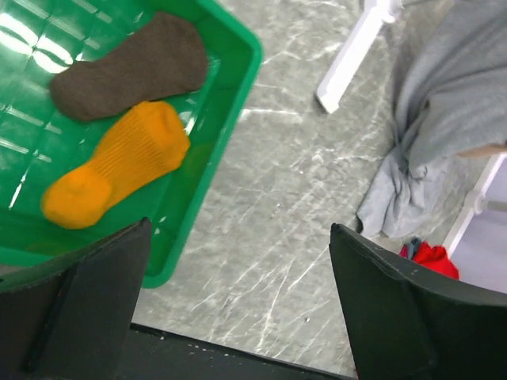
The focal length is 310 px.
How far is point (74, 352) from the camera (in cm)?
8.6
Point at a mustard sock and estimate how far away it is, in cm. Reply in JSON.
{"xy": [145, 146], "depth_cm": 28.2}
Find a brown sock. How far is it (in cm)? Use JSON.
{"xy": [161, 61], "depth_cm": 27.9}
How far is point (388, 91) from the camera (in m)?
0.51
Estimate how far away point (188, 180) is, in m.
0.30
